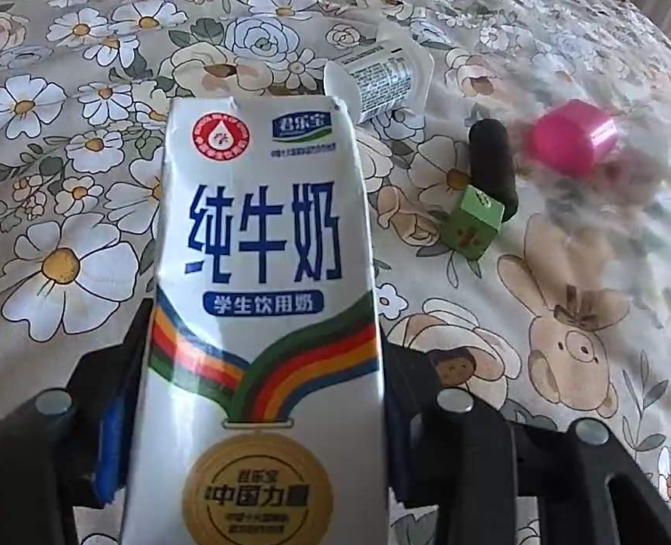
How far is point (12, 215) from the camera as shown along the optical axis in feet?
0.751

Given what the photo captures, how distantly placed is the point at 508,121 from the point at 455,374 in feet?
0.858

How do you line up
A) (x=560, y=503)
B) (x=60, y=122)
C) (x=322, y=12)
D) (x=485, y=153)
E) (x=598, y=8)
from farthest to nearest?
(x=598, y=8) > (x=322, y=12) > (x=485, y=153) > (x=60, y=122) > (x=560, y=503)

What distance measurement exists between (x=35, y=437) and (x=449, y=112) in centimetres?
38.0

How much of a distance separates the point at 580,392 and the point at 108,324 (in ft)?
0.844

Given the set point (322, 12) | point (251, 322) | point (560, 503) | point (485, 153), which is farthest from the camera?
point (322, 12)

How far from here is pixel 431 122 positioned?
14.41 inches

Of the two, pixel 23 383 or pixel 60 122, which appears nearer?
pixel 23 383

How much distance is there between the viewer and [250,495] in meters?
0.079

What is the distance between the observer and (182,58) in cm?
33.5

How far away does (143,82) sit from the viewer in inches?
12.23

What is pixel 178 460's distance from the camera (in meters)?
0.079

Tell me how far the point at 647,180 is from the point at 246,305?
40.5cm

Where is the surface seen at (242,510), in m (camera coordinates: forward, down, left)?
(0.078, 0.044, 0.015)

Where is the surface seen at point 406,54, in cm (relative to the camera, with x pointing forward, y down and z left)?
(32.1, -15.6, -5.6)

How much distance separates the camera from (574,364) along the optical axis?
0.849 feet

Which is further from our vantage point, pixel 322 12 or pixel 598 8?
pixel 598 8

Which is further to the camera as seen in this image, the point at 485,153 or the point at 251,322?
the point at 485,153

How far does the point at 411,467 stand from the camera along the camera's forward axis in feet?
0.252

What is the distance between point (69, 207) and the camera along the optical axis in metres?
0.240

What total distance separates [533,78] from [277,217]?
0.459 m

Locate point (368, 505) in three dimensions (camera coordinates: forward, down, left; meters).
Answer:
(0.080, 0.043, -0.007)

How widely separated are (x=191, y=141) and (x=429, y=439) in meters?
0.085
